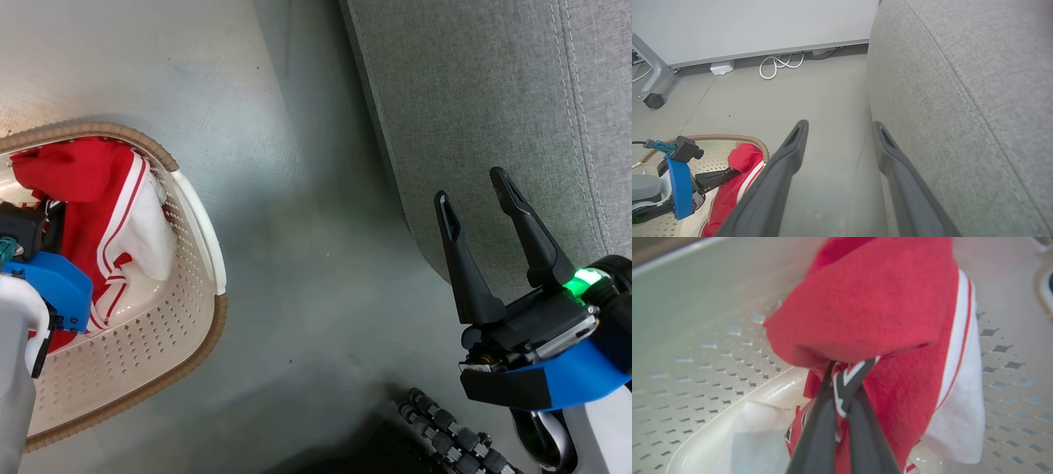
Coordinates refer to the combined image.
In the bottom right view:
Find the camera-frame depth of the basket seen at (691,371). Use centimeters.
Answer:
~9.0 centimeters
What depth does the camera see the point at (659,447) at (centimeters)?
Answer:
~11.5 centimeters
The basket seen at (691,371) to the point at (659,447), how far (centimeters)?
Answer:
~7.8 centimeters
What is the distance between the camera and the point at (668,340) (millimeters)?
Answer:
~67 millimeters
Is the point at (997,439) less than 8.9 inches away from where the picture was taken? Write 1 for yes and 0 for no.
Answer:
1
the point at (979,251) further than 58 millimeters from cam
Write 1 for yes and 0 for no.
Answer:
1
